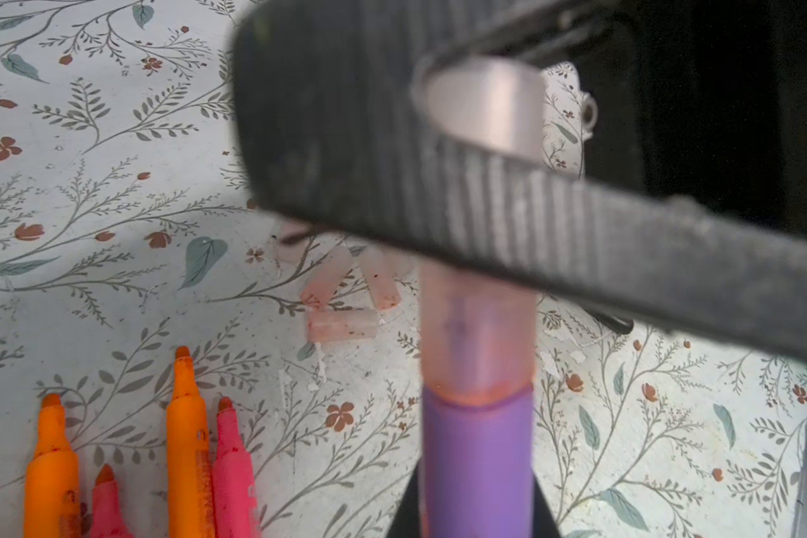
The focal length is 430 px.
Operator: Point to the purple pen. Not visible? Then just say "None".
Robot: (477, 486)
